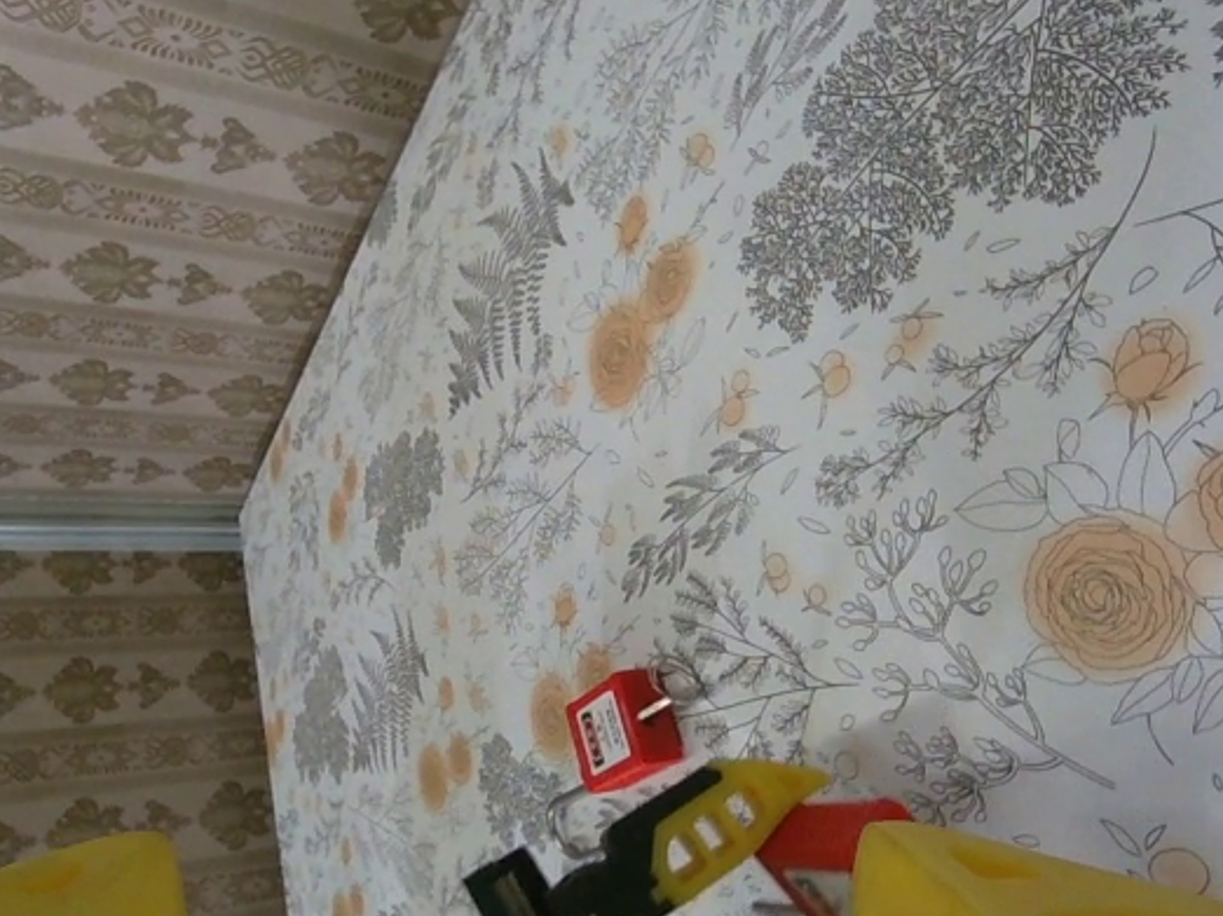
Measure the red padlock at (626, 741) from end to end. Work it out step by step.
Actual span ≈ 4.0 cm
Endpoints: (609, 679), (638, 780)
Span in the image = √((638 − 609)² + (780 − 679)²) = 105 px
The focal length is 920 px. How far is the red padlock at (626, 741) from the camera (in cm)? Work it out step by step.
Distance = focal length × actual span ÷ span in the image = 920 × 4.0 ÷ 105 = 35.0 cm
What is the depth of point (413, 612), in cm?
58.3
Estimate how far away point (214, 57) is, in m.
0.567
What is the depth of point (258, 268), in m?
0.736
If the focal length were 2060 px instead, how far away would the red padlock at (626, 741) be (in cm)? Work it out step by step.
Distance = focal length × actual span ÷ span in the image = 2060 × 4.0 ÷ 105 = 78.5 cm
